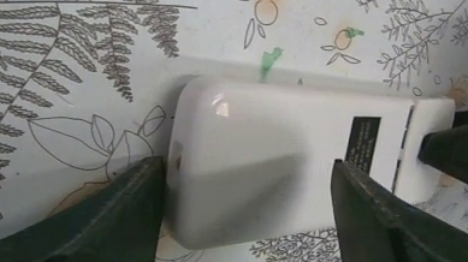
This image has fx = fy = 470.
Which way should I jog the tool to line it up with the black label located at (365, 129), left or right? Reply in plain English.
To grasp the black label located at (365, 129), the jaws have to slide right.
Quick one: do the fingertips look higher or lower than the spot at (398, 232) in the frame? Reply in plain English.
In the frame, the fingertips appear higher than the spot at (398, 232).
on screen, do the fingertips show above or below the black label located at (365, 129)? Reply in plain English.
In the picture, the fingertips are below the black label located at (365, 129).
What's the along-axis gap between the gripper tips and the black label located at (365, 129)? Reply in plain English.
Ignoring sideways offset, the black label located at (365, 129) is ahead of the fingertips along the tool axis by 0.027m.
